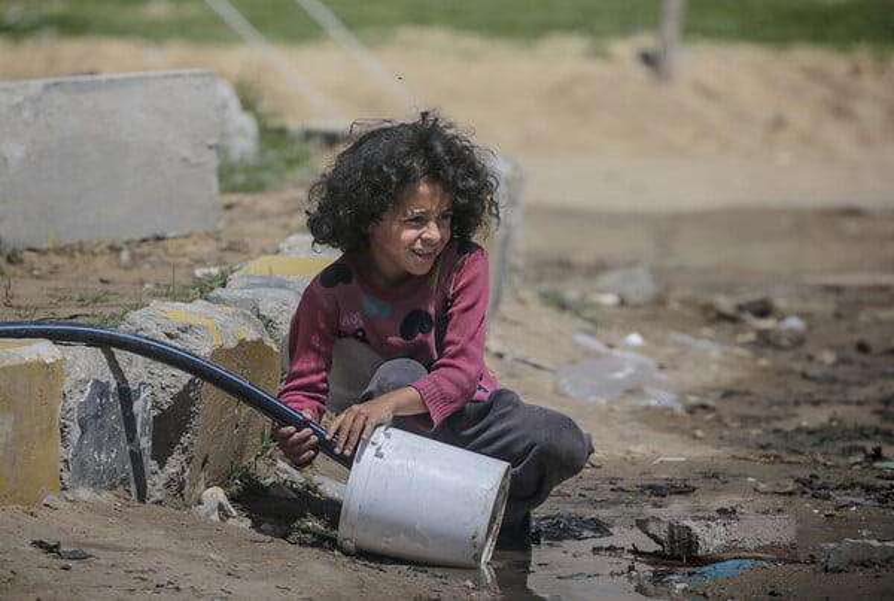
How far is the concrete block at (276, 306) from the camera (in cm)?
992.2
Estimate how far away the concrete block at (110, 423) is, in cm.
768.4
